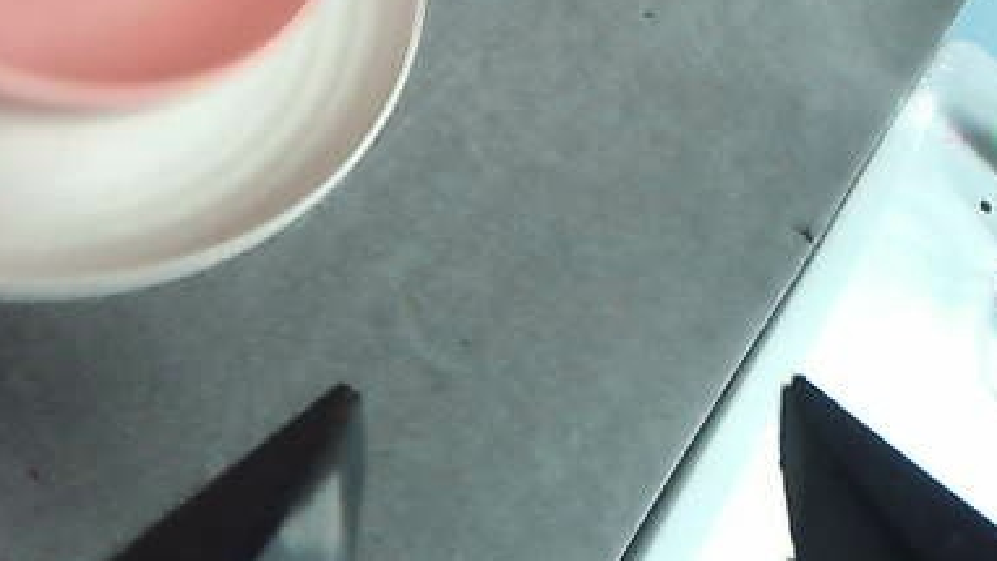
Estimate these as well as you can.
Q1. What's the distance from the claw tips to the plate @ (283, 170)?
A1. about 185 millimetres

